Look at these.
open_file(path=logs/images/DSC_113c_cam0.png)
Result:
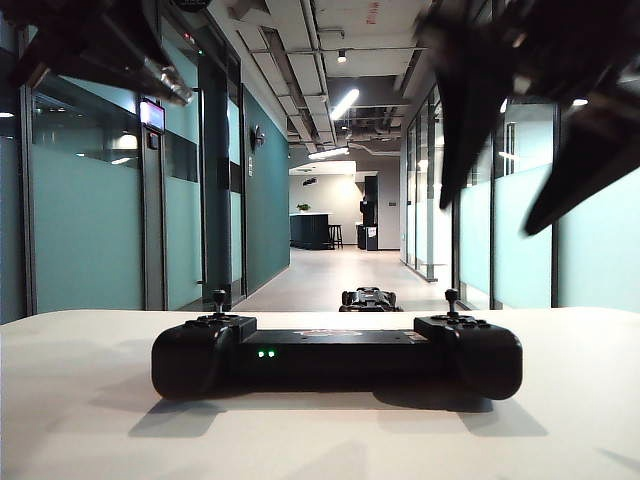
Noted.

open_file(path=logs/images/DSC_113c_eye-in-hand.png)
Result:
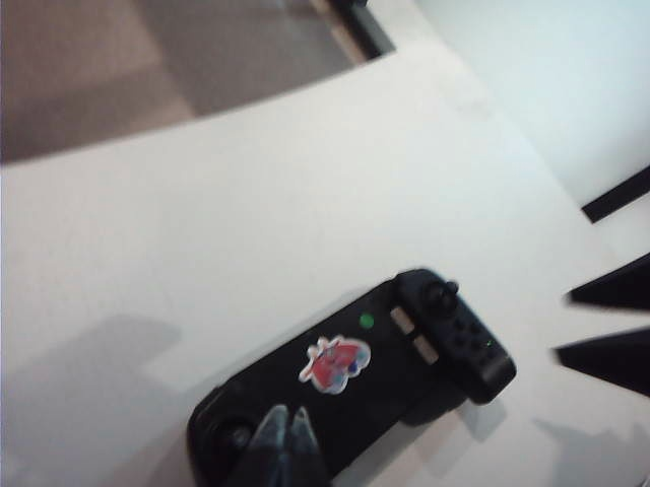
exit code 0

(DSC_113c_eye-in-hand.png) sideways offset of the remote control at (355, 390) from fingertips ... Right: 0.9 in.
